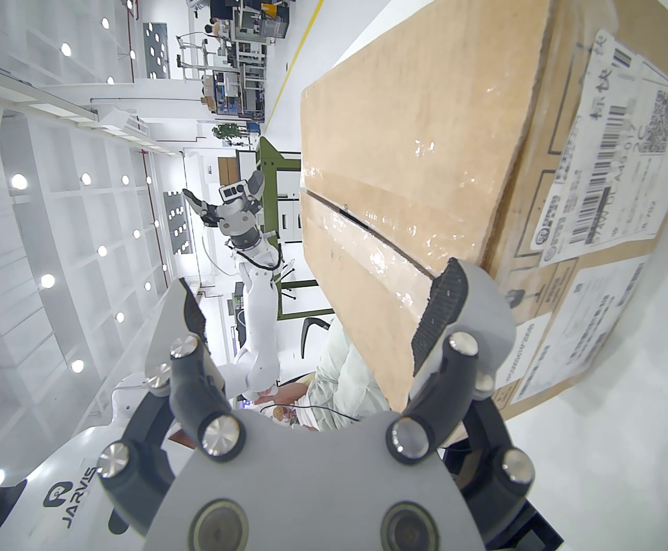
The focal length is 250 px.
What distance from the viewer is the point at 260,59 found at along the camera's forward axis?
464.5 cm

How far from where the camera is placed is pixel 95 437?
34.7 cm

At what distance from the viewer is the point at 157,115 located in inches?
187.23

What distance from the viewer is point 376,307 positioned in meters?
0.181

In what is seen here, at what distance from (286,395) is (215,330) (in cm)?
594.3

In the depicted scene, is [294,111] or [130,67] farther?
[130,67]

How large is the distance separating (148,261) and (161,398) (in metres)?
7.339

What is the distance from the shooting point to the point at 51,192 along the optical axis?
345.1 cm

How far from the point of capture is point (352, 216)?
0.212m

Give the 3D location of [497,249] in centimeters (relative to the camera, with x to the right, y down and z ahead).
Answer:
(6.2, -0.6, 8.6)

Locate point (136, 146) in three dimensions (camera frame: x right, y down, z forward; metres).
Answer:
(-4.391, -2.766, 5.581)

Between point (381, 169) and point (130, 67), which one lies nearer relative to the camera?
point (381, 169)

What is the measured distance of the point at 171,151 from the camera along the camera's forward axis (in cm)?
592.2

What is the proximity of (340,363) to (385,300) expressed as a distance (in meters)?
0.832

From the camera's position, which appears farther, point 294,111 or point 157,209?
point 157,209

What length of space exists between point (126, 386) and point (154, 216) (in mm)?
7180

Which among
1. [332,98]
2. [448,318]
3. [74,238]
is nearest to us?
[448,318]

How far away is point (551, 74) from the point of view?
65mm

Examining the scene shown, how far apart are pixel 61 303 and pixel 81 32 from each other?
4.445m

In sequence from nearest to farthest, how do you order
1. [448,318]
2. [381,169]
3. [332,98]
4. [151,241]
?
[448,318], [381,169], [332,98], [151,241]

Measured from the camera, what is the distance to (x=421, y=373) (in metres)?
0.076

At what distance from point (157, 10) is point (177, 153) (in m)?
2.896

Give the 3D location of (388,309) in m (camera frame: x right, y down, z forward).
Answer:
(0.042, 0.030, 0.166)
